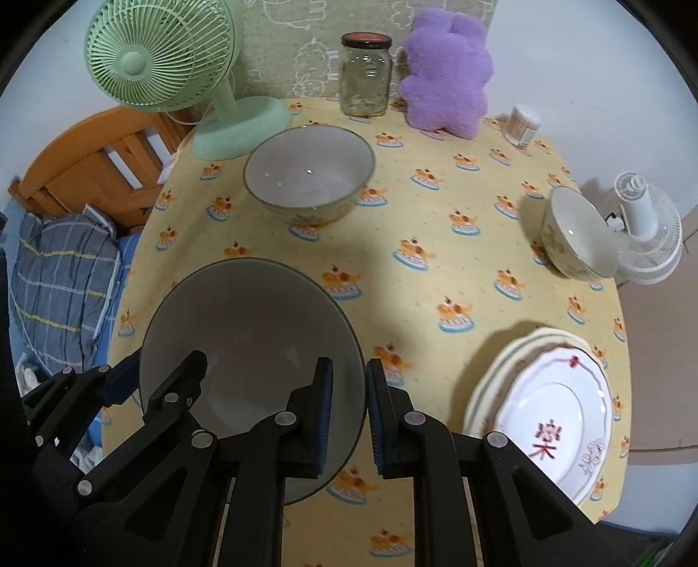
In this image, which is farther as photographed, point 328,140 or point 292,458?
point 328,140

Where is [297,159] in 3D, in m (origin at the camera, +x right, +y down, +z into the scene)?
(-0.054, -0.152, 0.263)

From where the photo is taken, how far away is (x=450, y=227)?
11.16 inches

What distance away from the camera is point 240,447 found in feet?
0.225

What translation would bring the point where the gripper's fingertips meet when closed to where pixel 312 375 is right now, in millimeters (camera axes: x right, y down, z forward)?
(-20, 6, 15)

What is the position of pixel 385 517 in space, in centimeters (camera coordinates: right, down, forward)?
(3.5, 19.6, 18.1)

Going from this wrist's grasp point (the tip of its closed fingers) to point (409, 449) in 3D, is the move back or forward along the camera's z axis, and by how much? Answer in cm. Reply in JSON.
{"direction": "back", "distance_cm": 6.1}

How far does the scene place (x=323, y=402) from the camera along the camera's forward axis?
0.087 metres

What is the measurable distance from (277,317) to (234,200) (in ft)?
0.738

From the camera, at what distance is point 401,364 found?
232mm

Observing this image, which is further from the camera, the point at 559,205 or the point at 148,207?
the point at 148,207

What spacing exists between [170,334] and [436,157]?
37.1cm

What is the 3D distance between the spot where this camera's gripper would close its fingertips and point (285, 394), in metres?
0.047

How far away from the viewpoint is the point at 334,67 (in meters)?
0.335

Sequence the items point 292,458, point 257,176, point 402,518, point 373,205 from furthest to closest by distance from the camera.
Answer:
1. point 373,205
2. point 257,176
3. point 402,518
4. point 292,458

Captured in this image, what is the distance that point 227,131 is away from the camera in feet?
1.061

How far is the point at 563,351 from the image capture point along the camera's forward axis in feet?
0.593

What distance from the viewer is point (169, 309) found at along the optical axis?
0.411ft

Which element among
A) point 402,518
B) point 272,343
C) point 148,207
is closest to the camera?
point 272,343

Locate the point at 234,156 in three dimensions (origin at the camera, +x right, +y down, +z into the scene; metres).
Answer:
(-0.164, -0.206, 0.327)

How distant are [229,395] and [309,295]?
8.3cm

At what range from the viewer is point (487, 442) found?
0.064 meters

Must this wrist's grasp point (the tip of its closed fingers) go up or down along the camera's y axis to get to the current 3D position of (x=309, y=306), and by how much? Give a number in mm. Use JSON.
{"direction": "up", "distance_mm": 33}

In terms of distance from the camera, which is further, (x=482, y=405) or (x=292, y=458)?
(x=482, y=405)

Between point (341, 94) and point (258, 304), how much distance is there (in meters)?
0.379

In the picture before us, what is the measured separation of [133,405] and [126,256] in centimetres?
63.9

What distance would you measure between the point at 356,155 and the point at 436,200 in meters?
0.114
